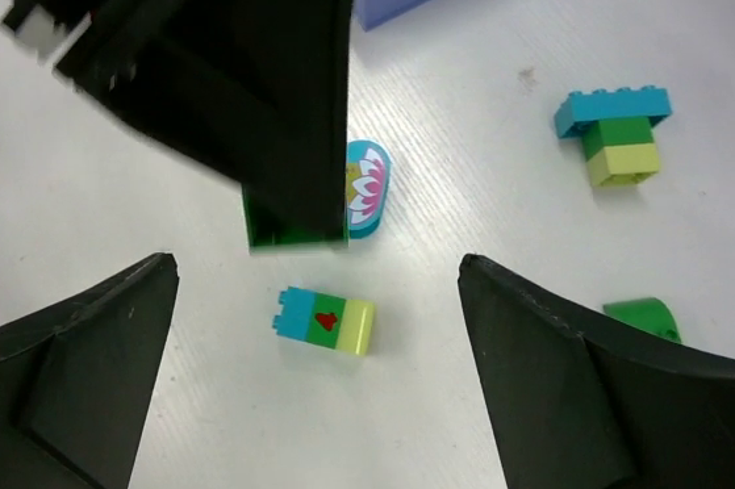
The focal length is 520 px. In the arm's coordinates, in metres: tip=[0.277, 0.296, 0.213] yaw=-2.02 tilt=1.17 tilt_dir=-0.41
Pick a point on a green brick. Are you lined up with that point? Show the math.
Green brick: at (618, 132)
Spot straight below the gripper: (345, 315)
Offset right in the picture ≈ 0.179 m
Offset up in the picture ≈ 0.115 m
Picture right, in the arm's axes = (cos(yaw), sin(yaw)) = (cos(-2.02), sin(-2.02)) = (-0.434, -0.901)
Picture up, in the arm's axes = (-sin(yaw), cos(yaw)) = (0.901, -0.434)
Move = offset right × picture right + offset up × picture up = 0.179 × (-0.434, -0.901) + 0.115 × (0.901, -0.434) = (0.026, -0.211) m
Goal = tip + move = (0.277, 0.296) + (0.026, -0.211) = (0.303, 0.085) m
Length of the move = √(0.026² + (-0.211)²) = 0.213 m
Lined up (within 0.02 m)? 0.213 ≥ 0.02, so no
